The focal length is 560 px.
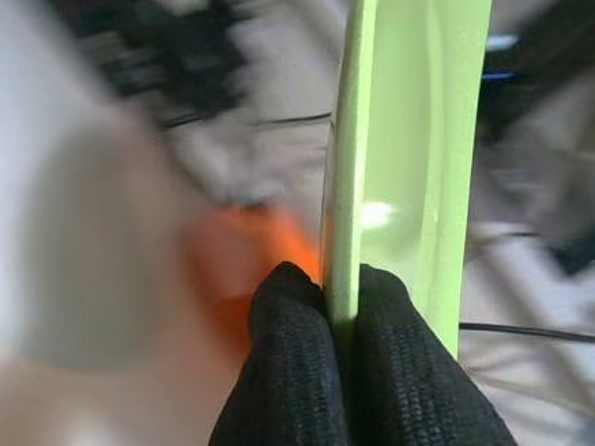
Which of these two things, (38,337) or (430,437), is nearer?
(430,437)

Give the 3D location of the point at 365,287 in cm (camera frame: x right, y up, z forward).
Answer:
(1.0, -1.0, 8.1)

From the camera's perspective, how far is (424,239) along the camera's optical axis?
202mm

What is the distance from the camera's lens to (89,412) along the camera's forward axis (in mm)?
205

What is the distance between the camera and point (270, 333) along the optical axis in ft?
0.230

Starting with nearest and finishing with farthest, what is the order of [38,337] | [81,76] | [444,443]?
[444,443] → [38,337] → [81,76]

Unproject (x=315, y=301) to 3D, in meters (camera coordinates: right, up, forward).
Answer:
(0.003, -0.011, 0.079)

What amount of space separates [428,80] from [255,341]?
0.475ft

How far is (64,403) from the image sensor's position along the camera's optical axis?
19.8 cm

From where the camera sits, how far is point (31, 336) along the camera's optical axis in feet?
0.669

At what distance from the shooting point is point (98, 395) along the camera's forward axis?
21.6 centimetres

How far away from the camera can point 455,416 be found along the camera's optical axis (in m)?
0.060

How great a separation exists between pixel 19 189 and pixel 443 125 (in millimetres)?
191

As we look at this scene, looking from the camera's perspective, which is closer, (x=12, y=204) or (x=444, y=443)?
(x=444, y=443)

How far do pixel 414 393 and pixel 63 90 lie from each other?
0.380m

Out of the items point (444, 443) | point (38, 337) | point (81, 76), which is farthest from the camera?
point (81, 76)

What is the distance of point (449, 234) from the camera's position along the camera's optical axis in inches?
8.35

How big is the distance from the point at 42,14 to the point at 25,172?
8.72 inches

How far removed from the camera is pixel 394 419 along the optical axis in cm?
6.1

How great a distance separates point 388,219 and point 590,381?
1.534 ft

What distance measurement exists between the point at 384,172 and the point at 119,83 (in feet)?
1.114

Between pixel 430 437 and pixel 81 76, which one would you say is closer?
pixel 430 437

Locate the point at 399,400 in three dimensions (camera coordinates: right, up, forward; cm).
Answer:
(1.2, -2.0, 6.2)
